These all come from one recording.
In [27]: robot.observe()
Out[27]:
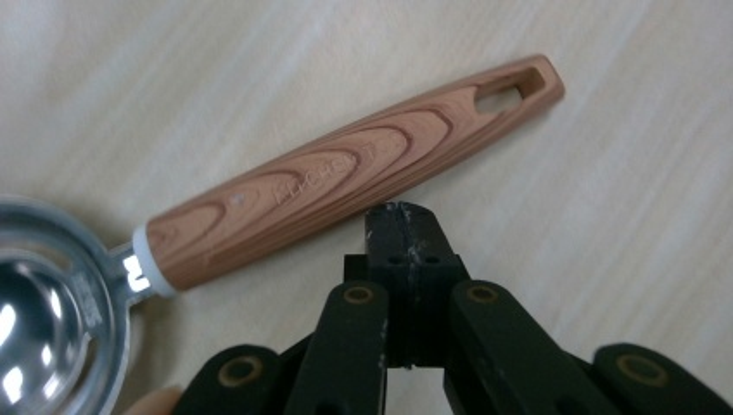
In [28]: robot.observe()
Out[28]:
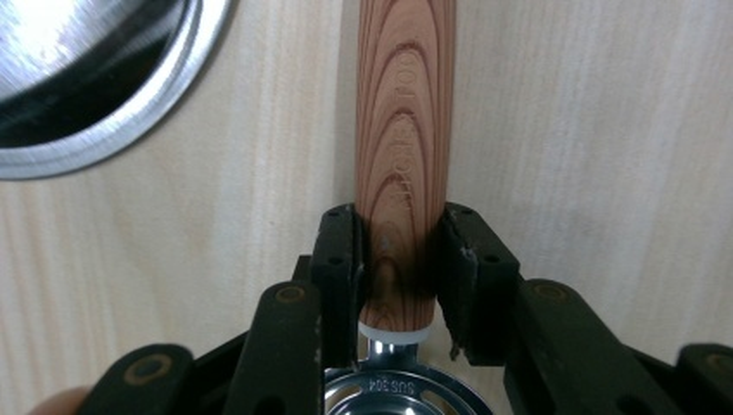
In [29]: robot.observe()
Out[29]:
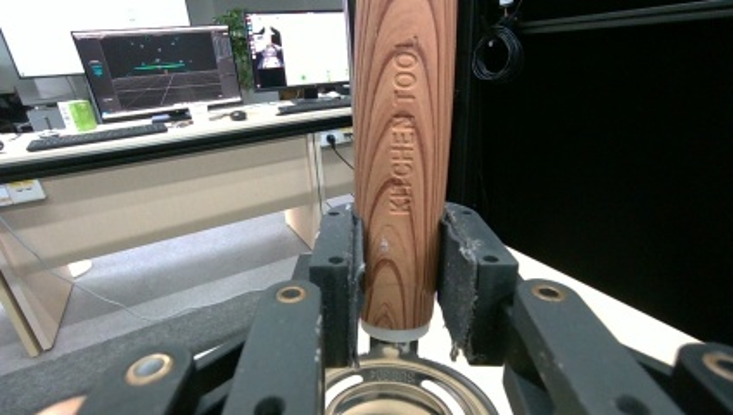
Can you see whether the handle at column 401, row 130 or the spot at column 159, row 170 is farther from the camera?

the spot at column 159, row 170

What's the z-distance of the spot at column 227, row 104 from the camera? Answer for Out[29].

1844 mm

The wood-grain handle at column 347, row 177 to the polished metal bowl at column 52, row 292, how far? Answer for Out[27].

89 mm

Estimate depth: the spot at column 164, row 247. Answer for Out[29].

2188 mm

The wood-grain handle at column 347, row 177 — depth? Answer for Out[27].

105 mm

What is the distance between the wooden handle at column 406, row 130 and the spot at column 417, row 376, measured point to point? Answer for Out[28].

59 mm

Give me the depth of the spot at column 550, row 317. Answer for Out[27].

121 mm

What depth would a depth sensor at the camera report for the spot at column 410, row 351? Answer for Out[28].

94 mm

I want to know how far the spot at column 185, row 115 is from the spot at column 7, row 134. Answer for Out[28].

50 mm

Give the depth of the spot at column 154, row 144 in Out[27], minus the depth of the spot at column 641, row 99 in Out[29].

-922 mm

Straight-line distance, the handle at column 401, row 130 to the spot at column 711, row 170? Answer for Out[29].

1209 mm

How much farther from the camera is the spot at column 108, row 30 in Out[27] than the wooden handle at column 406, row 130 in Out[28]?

30 mm

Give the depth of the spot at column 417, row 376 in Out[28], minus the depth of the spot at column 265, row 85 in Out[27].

-23 mm

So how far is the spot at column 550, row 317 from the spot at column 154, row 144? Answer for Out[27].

136 mm

